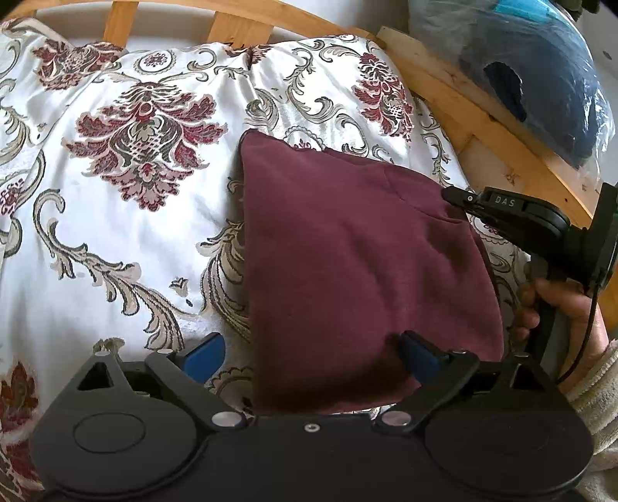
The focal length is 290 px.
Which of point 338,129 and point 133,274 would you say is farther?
point 338,129

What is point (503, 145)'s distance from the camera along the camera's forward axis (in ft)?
1.311

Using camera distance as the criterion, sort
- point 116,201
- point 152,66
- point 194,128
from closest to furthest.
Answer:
point 116,201 → point 194,128 → point 152,66

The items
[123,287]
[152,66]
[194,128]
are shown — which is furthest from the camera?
[152,66]

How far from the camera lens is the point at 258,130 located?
29.6 centimetres

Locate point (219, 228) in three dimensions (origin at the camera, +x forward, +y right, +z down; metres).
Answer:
(0.230, -0.077, -0.032)

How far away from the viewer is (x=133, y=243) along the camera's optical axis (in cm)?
18.7

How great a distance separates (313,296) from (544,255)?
0.632 ft

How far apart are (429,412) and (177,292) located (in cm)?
17.3

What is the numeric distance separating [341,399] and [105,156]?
270 mm

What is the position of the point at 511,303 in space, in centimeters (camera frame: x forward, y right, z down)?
(27.1, 22.7, 4.2)

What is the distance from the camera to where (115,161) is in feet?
0.667

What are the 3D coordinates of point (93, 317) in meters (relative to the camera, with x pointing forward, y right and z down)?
(0.139, -0.136, 0.032)

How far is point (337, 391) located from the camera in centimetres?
13.8

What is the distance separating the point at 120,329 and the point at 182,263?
0.070 m

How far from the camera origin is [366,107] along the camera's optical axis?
15.12 inches

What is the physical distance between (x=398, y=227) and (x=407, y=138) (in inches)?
11.27

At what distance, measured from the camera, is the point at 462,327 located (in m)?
0.168

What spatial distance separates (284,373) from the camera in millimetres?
141

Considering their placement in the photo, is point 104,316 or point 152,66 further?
point 152,66

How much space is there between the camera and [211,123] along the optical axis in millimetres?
267

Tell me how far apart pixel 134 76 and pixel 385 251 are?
38.1 cm

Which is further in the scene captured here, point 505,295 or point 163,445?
point 505,295
